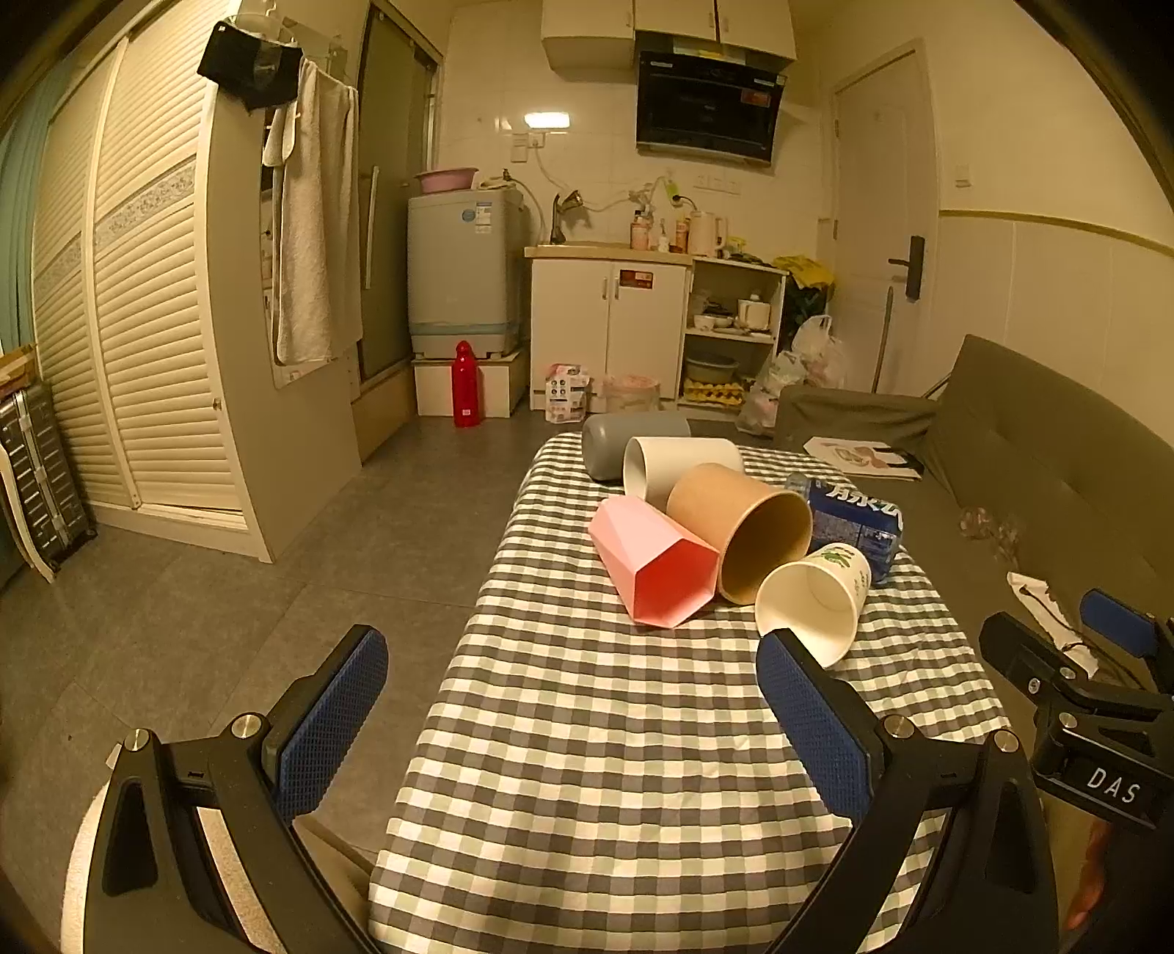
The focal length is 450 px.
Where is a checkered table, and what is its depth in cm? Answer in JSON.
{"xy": [624, 742], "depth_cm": 20.8}
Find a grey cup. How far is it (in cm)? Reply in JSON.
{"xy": [609, 448], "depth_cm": 43.0}
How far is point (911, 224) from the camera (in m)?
1.096
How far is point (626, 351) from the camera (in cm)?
196.6
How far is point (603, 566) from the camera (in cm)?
34.0
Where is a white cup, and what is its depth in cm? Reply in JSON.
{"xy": [679, 463], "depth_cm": 37.4}
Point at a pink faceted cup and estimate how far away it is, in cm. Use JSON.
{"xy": [654, 562], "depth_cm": 25.8}
